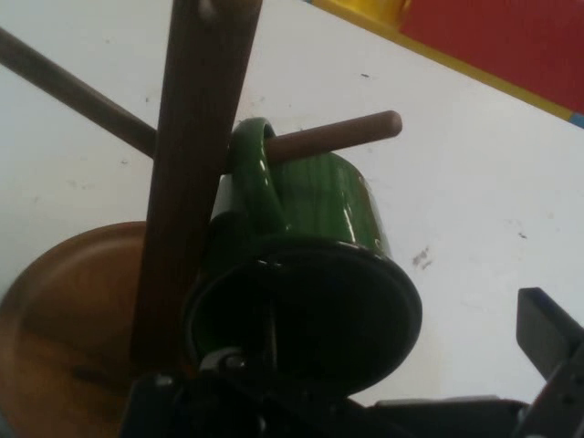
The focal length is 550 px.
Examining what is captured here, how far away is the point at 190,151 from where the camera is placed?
182 mm

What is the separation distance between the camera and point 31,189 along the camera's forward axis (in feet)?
1.13

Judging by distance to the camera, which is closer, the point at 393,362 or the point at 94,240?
the point at 393,362

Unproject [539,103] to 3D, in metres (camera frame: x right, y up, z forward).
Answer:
(0.376, 0.175, 0.849)

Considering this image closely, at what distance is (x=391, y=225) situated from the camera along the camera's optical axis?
411 mm

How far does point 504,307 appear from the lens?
0.38m

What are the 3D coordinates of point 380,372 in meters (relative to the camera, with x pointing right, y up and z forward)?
(0.035, -0.062, 0.223)

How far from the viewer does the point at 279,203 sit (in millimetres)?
196

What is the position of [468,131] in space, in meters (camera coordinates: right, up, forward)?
(0.168, 0.083, 0.531)

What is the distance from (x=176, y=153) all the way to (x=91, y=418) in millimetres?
142

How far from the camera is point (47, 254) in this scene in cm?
28.5

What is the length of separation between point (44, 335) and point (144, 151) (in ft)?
0.42

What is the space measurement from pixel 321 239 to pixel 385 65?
432mm

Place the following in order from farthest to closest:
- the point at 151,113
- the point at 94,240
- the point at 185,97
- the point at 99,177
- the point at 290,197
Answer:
1. the point at 151,113
2. the point at 99,177
3. the point at 94,240
4. the point at 290,197
5. the point at 185,97

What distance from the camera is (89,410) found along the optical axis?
0.832 ft

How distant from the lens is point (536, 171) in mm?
515

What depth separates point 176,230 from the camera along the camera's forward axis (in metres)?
0.21

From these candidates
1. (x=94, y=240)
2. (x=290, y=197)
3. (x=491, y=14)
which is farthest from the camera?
(x=491, y=14)

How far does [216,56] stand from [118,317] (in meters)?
0.17

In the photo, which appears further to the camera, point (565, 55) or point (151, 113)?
point (565, 55)

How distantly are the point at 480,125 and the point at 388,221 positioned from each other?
0.20m

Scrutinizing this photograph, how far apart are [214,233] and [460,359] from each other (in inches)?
8.11

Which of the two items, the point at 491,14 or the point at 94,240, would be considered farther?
the point at 491,14
